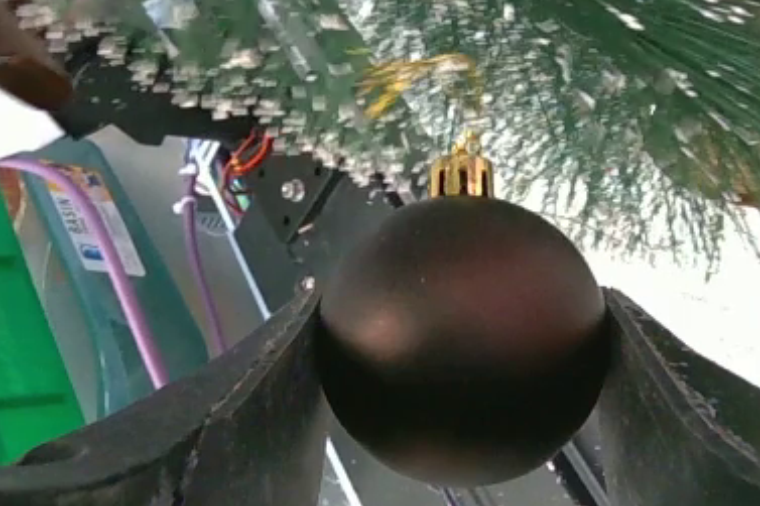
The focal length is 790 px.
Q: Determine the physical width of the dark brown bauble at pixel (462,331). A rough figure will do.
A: It's about 5 cm across.
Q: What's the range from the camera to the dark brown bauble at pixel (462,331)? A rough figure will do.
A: That's 12 cm.
